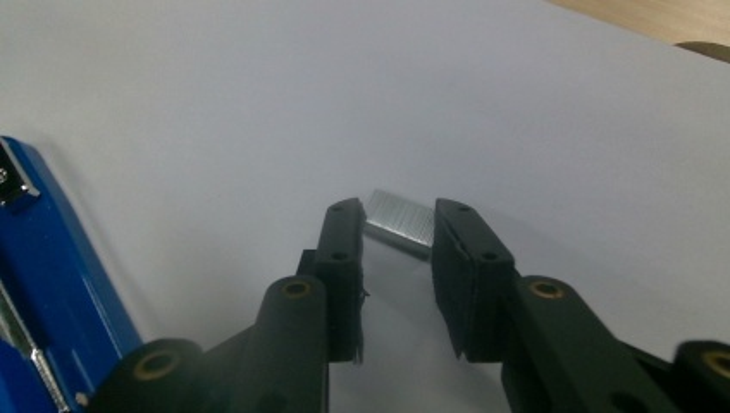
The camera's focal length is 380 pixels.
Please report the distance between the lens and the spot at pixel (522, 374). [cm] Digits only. 6.1
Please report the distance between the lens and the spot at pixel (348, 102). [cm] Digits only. 15.0
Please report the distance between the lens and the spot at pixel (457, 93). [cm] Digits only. 14.7
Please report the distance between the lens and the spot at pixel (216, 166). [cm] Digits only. 14.1
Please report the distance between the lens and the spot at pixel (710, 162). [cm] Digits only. 12.2
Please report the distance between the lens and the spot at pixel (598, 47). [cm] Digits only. 15.2
